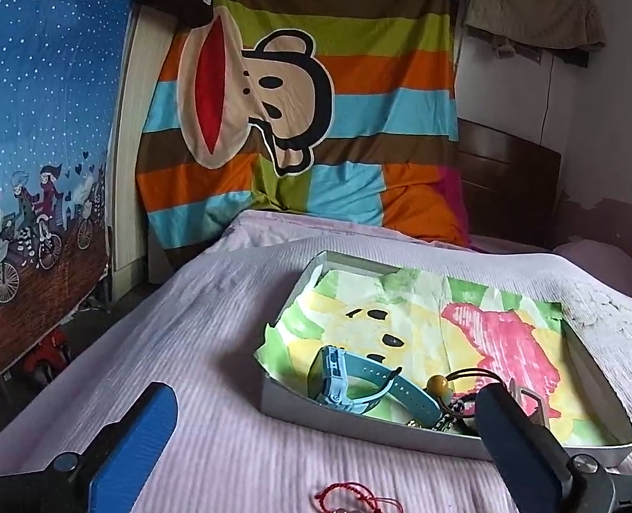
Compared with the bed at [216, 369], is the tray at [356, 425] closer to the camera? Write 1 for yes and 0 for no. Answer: 1
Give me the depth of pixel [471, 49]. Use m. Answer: 1.46 metres
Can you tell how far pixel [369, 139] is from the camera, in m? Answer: 1.39 metres
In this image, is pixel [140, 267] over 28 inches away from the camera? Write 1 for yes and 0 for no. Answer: 1
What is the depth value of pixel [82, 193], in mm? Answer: 826 millimetres
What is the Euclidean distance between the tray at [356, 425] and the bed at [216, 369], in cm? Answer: 11 centimetres
